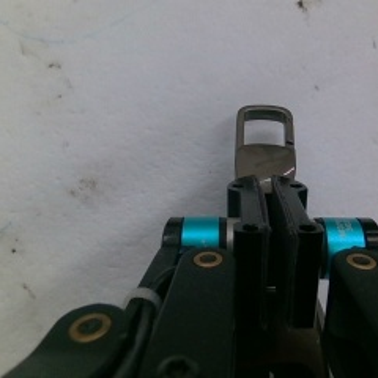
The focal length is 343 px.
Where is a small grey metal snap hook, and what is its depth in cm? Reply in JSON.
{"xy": [265, 150], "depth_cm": 11.9}
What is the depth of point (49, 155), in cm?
13.6
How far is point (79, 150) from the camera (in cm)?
13.7
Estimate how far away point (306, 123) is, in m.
0.150
